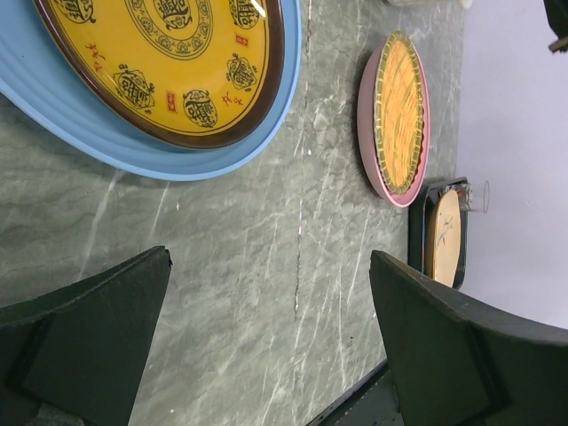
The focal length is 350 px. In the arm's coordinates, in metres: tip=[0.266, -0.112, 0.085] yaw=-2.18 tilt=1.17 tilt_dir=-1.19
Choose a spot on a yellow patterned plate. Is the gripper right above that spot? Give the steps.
Yellow patterned plate: at (188, 68)
Going straight down, the gripper lands at: (165, 245)
Error right in the picture: about 0.005 m
Error up in the picture: about 0.098 m
Picture right, in the arm's axes = (cos(yaw), sin(yaw)) = (cos(-2.18), sin(-2.18)) = (-0.572, -0.820)
Picture up, in the arm's axes = (-sin(yaw), cos(yaw)) = (0.820, -0.572)
Move = error right * picture right + error up * picture up = 0.005 * (-0.572, -0.820) + 0.098 * (0.820, -0.572) = (0.077, -0.060) m
Target = tip + move = (0.266, -0.112) + (0.077, -0.060) = (0.343, -0.172) m
Distance to move = sqrt(0.077^2 + (-0.060)^2) = 0.098 m
Lined up (within 0.02 m)? 0.098 >= 0.02, so no
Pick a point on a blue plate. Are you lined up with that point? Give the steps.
Blue plate: at (38, 80)
Going straight down, the gripper lands at: (165, 245)
Error right in the picture: about -0.069 m
Error up in the picture: about 0.066 m
Picture right, in the arm's axes = (cos(yaw), sin(yaw)) = (cos(-2.18), sin(-2.18)) = (-0.572, -0.820)
Picture up, in the arm's axes = (-sin(yaw), cos(yaw)) = (0.820, -0.572)
Move = error right * picture right + error up * picture up = -0.069 * (-0.572, -0.820) + 0.066 * (0.820, -0.572) = (0.094, 0.019) m
Target = tip + move = (0.266, -0.112) + (0.094, 0.019) = (0.360, -0.093) m
Distance to move = sqrt(0.094^2 + 0.019^2) = 0.096 m
Lined up (within 0.02 m)? 0.096 >= 0.02, so no
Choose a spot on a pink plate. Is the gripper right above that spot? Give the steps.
Pink plate: at (366, 106)
Going straight down, the gripper lands at: (165, 245)
Error right in the picture: about 0.203 m
Error up in the picture: about 0.125 m
Picture right, in the arm's axes = (cos(yaw), sin(yaw)) = (cos(-2.18), sin(-2.18)) = (-0.572, -0.820)
Picture up, in the arm's axes = (-sin(yaw), cos(yaw)) = (0.820, -0.572)
Move = error right * picture right + error up * picture up = 0.203 * (-0.572, -0.820) + 0.125 * (0.820, -0.572) = (-0.014, -0.238) m
Target = tip + move = (0.266, -0.112) + (-0.014, -0.238) = (0.252, -0.350) m
Distance to move = sqrt((-0.014)^2 + (-0.238)^2) = 0.238 m
Lined up (within 0.02 m)? 0.238 >= 0.02, so no
